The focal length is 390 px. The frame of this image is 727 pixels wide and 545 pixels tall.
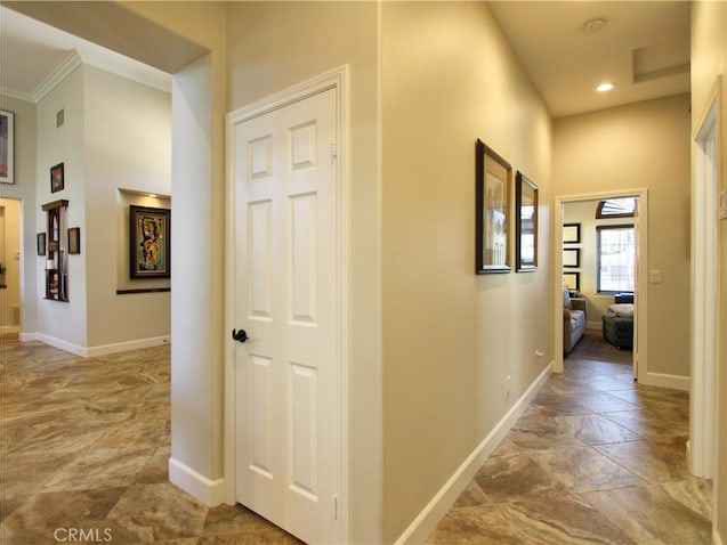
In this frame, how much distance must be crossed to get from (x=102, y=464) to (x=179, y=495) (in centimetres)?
73

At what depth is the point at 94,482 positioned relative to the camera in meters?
2.22

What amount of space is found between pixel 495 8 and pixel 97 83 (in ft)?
16.4

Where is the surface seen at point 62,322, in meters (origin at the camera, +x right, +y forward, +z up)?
(-4.23, 5.43, -0.70)

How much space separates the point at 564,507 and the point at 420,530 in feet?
2.71

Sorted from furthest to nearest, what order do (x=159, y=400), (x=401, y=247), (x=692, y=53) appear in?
(x=159, y=400) > (x=692, y=53) > (x=401, y=247)

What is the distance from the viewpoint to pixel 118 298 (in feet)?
17.2

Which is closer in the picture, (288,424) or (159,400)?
(288,424)

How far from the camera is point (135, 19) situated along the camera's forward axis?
1.66m

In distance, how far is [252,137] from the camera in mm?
1879

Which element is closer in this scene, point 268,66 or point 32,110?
point 268,66

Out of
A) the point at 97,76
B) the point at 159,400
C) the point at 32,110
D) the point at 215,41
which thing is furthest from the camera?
the point at 32,110

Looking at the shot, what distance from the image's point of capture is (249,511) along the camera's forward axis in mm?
1943

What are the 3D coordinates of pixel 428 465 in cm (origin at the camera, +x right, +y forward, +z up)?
(30, 179, -90)

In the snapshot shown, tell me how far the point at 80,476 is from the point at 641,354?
16.2ft

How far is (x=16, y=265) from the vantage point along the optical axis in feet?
23.0

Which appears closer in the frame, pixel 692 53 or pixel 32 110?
pixel 692 53

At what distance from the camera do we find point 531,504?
2007 millimetres

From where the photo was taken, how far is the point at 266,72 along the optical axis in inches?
71.8

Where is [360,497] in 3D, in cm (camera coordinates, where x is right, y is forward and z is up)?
(-1, 150, -87)

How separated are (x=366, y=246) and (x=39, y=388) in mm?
4194

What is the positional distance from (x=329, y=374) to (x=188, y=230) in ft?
3.78

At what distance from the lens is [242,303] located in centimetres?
194
